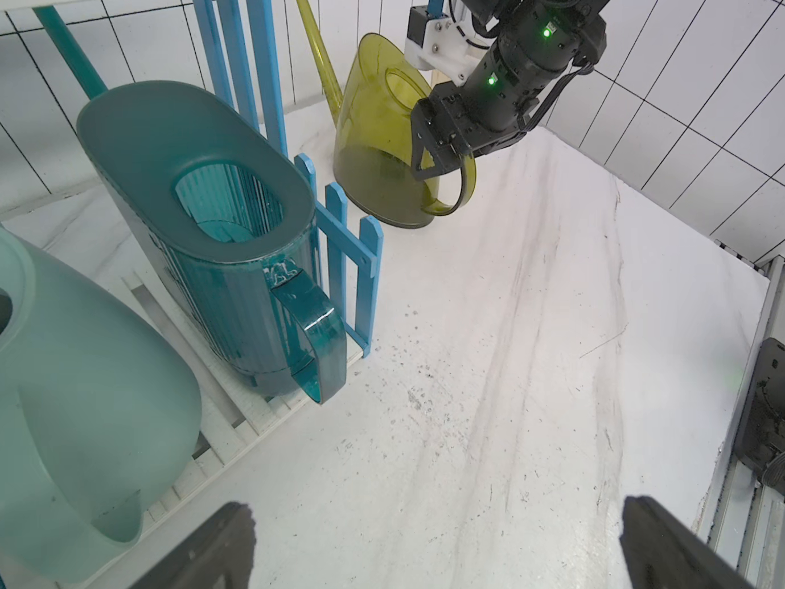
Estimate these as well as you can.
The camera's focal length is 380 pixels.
Q1. How distant is the dark teal container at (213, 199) from the gripper fingertips? Report lengths in centimeters. Leave out the unit.
A1. 21.6

Q2. Give the horizontal offset in the image from the fingertips to the pale mint watering can at (31, 401). Report lengths in centimeters. Leave out the unit. Count right as positive.
A2. -17.2

Q3. How deep is the pale mint watering can at (31, 401) relative to the fingertips, in the gripper's pointing direction? Report lengths in centimeters. Leave out the unit.
A3. 6.9

